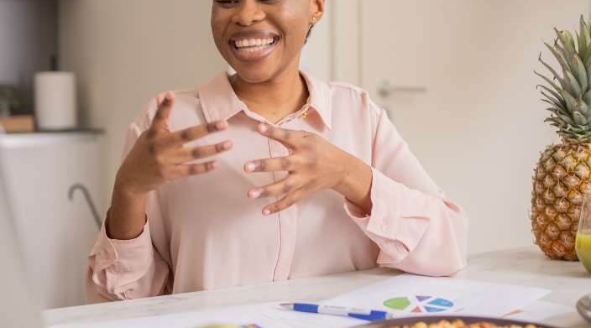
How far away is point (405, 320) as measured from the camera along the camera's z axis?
1.07m

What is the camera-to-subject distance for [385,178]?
157 cm

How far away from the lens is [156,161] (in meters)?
1.34

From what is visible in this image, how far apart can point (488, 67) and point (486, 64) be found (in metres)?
0.02

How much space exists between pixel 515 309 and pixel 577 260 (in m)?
0.51

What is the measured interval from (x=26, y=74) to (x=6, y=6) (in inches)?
12.4

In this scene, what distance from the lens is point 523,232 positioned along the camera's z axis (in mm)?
3830

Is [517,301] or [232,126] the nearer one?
[517,301]

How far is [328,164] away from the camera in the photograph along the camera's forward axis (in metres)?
1.45

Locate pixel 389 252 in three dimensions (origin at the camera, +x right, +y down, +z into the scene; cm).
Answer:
(18, 17, 157)

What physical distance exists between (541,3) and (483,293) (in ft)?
8.77

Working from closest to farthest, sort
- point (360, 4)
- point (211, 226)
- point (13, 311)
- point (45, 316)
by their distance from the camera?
point (13, 311) < point (45, 316) < point (211, 226) < point (360, 4)

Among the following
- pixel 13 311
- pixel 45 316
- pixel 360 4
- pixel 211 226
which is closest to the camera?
pixel 13 311

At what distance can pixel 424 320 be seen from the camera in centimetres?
108

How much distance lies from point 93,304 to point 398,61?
240cm

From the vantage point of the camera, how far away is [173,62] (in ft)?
10.6

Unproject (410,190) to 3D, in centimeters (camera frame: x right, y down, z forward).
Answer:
(22, 5, 162)

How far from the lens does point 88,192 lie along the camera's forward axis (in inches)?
142

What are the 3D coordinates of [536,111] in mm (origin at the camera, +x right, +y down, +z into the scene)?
(1090, -236, 3826)

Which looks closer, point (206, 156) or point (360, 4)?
point (206, 156)

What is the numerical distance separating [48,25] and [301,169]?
9.15 ft

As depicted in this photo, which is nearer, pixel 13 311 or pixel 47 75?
pixel 13 311

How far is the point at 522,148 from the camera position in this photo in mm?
3820
